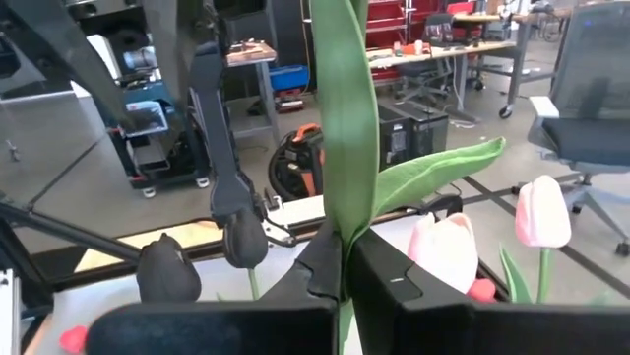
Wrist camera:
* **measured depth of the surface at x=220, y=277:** 567 mm
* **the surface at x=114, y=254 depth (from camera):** 536 mm
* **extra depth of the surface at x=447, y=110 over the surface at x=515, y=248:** 1809 mm
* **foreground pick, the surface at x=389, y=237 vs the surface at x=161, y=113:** The surface at x=389, y=237
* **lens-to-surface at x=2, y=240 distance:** 480 mm
